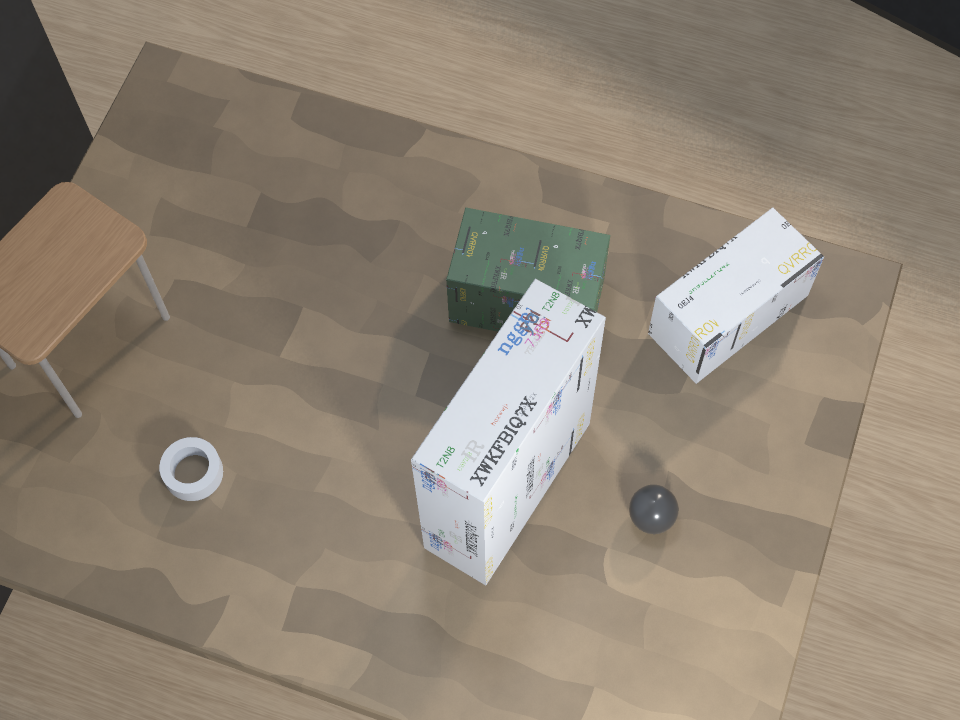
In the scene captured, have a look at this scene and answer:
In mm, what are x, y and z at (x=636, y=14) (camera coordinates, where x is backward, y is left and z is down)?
(-2185, -229, -506)

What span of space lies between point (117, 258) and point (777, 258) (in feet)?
1.751

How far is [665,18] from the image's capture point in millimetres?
2182

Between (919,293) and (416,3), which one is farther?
(416,3)

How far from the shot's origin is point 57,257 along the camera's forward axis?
1170mm

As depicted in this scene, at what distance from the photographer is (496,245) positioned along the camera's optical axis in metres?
1.231

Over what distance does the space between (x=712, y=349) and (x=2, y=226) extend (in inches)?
29.91

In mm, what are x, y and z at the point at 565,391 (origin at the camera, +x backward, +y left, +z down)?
(-1071, -61, 23)

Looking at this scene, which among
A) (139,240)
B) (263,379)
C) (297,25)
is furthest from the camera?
(297,25)

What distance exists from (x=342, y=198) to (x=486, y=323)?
0.608 ft

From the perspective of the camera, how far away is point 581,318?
1.063 m

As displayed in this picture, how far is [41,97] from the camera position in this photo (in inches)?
60.07

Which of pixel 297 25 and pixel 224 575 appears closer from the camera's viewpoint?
pixel 224 575

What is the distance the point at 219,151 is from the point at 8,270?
26.8 cm

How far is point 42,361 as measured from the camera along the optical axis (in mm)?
1155

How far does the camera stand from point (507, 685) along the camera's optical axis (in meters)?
1.162

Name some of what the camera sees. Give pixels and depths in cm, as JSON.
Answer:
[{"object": "ball", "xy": [653, 509], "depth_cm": 117.9}]

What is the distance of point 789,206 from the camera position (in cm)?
204.9
